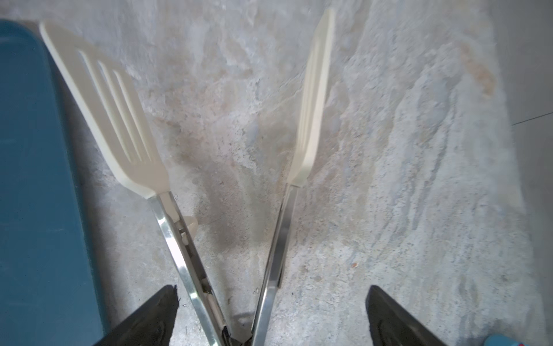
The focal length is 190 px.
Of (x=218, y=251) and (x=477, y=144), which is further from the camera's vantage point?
(x=477, y=144)

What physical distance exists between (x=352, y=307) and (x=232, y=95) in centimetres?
19.5

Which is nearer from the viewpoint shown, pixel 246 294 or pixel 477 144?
pixel 246 294

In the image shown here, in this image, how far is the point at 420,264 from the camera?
0.17 m

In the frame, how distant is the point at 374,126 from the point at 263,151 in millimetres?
104

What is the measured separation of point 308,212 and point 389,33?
17.8 cm

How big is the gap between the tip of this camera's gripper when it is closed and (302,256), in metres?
0.07

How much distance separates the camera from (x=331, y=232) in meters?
0.17

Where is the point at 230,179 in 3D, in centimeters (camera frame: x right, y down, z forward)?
(-3.0, -0.5, 16.2)

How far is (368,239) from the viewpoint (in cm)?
16.7

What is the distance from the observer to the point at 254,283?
156 mm

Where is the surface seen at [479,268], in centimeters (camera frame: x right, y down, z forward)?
(19.1, 6.8, 17.3)

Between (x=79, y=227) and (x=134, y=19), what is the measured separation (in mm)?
165

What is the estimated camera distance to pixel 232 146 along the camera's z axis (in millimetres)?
164

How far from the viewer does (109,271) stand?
14.7 cm

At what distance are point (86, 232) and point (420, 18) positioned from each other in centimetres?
33.6

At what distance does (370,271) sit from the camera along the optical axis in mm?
165

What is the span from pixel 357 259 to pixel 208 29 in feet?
0.74

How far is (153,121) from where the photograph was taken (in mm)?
160

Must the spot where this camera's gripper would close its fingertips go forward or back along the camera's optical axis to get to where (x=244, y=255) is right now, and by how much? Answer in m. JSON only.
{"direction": "forward", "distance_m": 0.063}

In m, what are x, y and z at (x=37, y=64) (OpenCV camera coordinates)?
(-0.177, -0.090, 0.152)

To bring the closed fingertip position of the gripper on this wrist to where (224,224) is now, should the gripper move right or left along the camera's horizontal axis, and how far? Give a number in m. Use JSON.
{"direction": "left", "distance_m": 0.033}

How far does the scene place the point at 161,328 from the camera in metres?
0.08

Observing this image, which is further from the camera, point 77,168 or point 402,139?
point 402,139

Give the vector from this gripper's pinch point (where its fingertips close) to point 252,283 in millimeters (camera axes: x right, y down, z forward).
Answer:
(-10, 22, 62)
